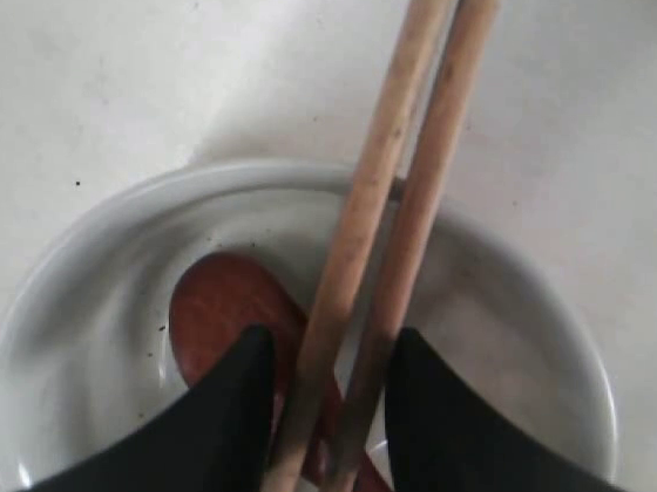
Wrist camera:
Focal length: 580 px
<question>am i right that the bowl located at column 81, row 352 is further from camera than the spot at pixel column 97, row 237
Answer in JSON.</question>
<answer>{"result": true}</answer>
<question>Estimate the real-world distance between the bowl located at column 81, row 352 and the spoon located at column 216, row 312. Answer in centimeters. Answer in JSON.</question>
<answer>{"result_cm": 3.6}</answer>
<question>how far the spot at pixel column 208, row 341 from the spot at pixel column 90, row 110
Answer in centimeters. Answer in JSON.</question>
<answer>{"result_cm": 7.1}</answer>
<question>Based on this photo, what's the distance between the spot at pixel column 280, row 217 and the spot at pixel column 215, row 254 in centimeters? Answer in JSON.</question>
<answer>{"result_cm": 2.1}</answer>
<question>I'd like the distance from the camera to the spot at pixel column 208, row 341. Answer in centimeters. Answer in JSON.</question>
<answer>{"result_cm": 14.4}</answer>
<question>Guess how far the spoon located at column 216, row 312 is from the lens. Answer in centimeters. Answer in JSON.</question>
<answer>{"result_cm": 14.5}</answer>
